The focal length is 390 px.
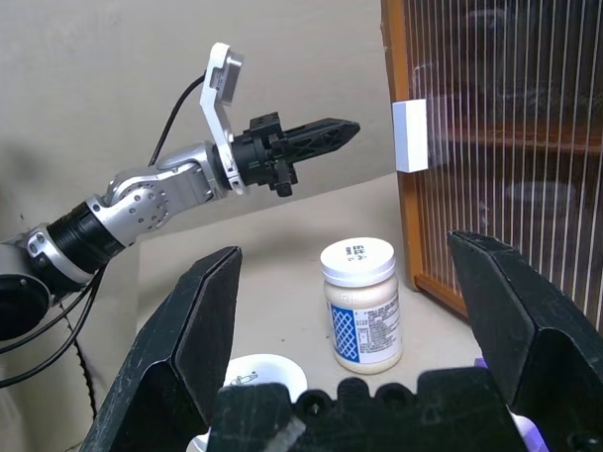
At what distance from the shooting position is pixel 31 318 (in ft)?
1.027

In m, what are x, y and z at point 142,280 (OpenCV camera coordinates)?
(-0.188, 0.064, 0.457)

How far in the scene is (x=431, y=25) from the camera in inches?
11.19

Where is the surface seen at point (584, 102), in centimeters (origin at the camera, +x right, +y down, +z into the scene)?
(15.2, -6.6, 20.6)

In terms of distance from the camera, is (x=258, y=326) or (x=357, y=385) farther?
(x=258, y=326)

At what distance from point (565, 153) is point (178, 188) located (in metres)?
0.292

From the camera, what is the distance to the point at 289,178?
1.202 ft

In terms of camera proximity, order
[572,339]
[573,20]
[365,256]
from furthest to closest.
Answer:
[365,256], [573,20], [572,339]

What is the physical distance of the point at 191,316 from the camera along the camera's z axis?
7.6 cm

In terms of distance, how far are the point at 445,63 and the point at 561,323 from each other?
263 mm

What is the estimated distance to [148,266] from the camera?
1.656 feet

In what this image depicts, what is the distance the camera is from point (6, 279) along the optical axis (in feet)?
0.961

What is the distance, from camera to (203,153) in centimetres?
35.2

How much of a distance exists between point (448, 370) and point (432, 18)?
0.290 metres

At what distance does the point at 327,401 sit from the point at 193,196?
0.319m

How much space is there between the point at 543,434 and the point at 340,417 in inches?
1.66

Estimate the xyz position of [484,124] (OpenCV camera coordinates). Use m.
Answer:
(0.126, -0.070, 0.266)

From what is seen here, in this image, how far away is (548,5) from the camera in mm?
208

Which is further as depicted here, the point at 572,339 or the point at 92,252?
the point at 92,252

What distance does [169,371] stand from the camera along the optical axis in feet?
0.219

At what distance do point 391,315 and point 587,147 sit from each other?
6.16 inches

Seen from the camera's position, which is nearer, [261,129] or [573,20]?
[573,20]

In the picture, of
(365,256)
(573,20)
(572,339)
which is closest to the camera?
(572,339)
